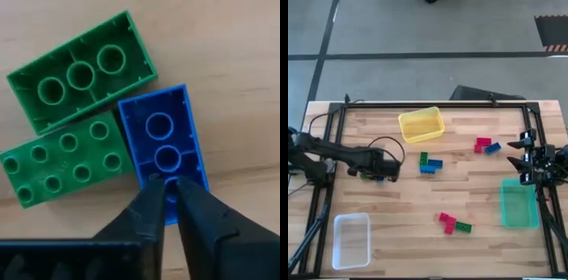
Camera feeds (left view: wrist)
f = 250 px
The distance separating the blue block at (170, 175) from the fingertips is 0.005 m.
